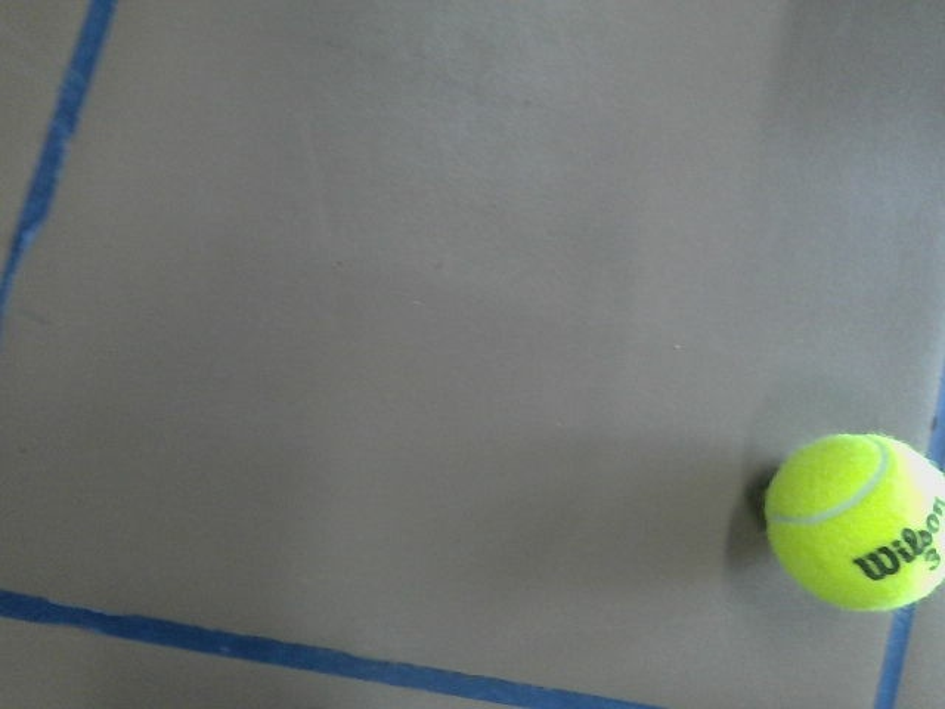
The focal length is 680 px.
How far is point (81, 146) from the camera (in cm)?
26.7
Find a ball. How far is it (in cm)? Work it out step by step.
Position in the image: (854, 502)
Endpoints: (854, 435), (854, 609)
Span in the image = 609 - 435 = 174 px
Real span: about 6.6 cm
Depth = focal length * real span / span in the image = 680 * 6.6 / 174 = 25.8 cm
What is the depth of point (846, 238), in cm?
31.3
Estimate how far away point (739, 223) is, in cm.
30.5
